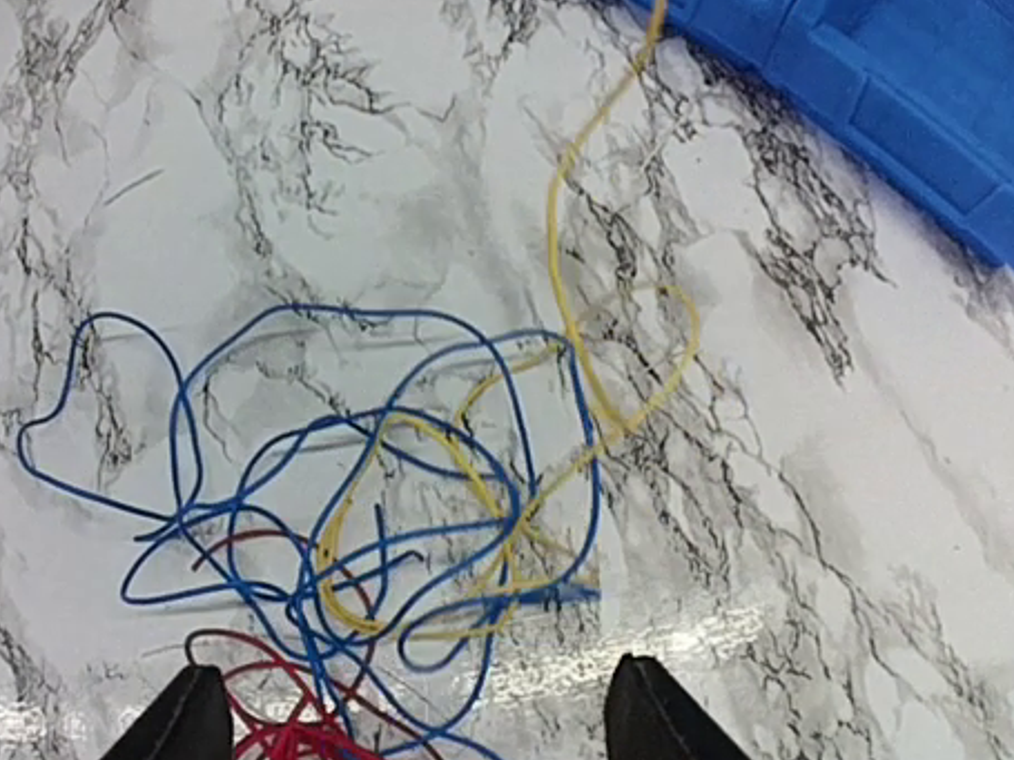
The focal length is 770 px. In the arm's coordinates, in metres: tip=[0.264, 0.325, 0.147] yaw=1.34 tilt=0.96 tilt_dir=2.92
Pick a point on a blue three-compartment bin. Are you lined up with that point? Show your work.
Blue three-compartment bin: at (1008, 88)
Spot straight below the gripper: (424, 707)
Offset right in the image ≈ 0.334 m
Offset up in the image ≈ 0.270 m
Image right, in the arm's axes = (cos(yaw), sin(yaw)) = (cos(1.34), sin(1.34)) = (0.229, 0.973)
Image up, in the arm's axes = (-sin(yaw), cos(yaw)) = (-0.973, 0.229)
Move = offset right × image right + offset up × image up = 0.334 × (0.229, 0.973) + 0.270 × (-0.973, 0.229) = (-0.186, 0.387) m
Target = tip + move = (0.264, 0.325) + (-0.186, 0.387) = (0.078, 0.712) m
Distance to move = √((-0.186)² + 0.387²) = 0.429 m
Lined up (within 0.02 m)? 0.429 ≥ 0.02, so no
